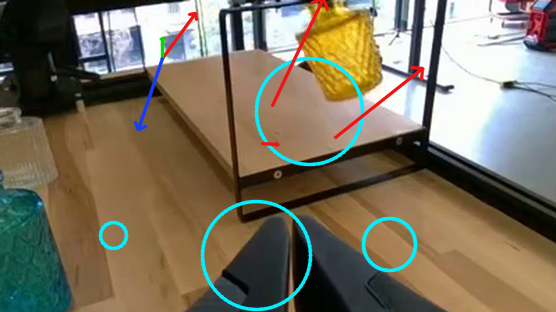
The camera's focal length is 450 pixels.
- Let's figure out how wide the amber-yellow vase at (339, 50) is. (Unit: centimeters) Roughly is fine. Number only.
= 7
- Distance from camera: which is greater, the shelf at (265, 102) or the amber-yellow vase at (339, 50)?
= shelf
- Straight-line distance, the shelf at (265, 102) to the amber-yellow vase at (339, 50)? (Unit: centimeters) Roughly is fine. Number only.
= 13
